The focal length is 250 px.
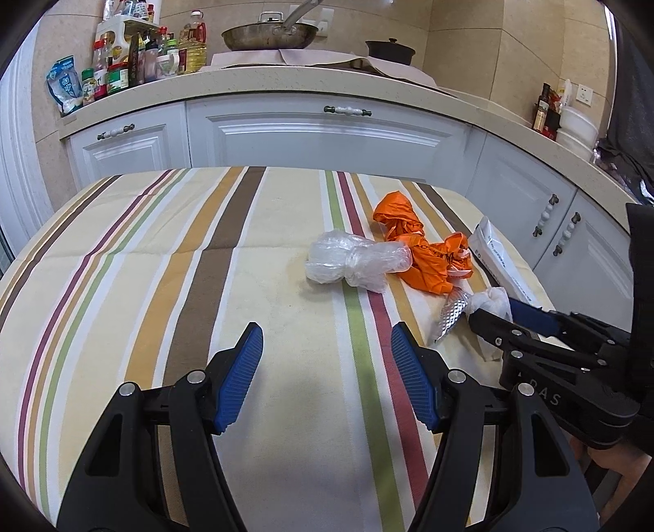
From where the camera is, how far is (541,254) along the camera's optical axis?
0.444m

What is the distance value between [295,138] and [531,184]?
59.6 cm

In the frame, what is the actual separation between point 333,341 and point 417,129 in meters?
0.641

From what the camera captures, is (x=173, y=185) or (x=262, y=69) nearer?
(x=173, y=185)

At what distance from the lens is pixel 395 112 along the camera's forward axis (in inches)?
21.33

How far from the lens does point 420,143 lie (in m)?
0.616

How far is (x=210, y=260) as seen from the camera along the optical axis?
0.206 metres

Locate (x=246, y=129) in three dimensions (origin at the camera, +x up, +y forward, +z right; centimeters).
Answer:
(31.5, 50.9, -19.0)

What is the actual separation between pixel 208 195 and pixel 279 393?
263 millimetres

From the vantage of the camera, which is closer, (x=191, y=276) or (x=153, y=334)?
(x=153, y=334)

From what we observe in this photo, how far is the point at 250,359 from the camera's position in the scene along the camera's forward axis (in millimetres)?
103

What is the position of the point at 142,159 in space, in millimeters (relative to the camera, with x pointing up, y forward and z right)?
(259, 458, -458)

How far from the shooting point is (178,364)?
132mm

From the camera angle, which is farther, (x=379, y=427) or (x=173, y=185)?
(x=173, y=185)

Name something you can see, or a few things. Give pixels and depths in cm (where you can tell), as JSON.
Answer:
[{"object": "wok", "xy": [269, 34]}, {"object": "striped tablecloth", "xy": [163, 266], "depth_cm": 19.2}, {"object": "tissue", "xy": [496, 298], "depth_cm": 15.9}, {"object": "dark pot", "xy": [390, 49]}, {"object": "clear bag", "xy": [355, 262]}]

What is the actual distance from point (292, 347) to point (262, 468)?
80 mm

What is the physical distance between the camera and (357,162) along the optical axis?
62.3cm

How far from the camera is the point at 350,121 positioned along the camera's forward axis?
0.545 meters
